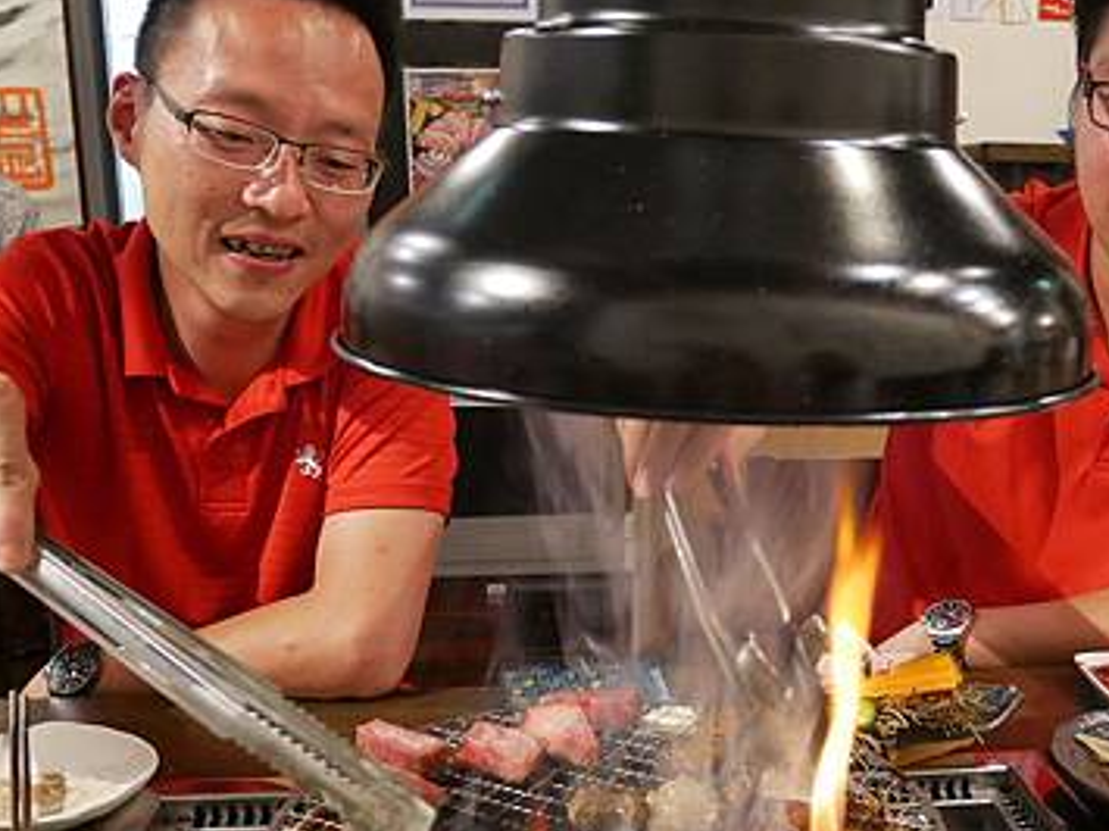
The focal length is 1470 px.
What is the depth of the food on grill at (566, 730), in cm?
55.9
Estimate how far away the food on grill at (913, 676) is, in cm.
71.8
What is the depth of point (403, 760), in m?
0.545
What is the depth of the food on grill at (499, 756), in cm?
54.5
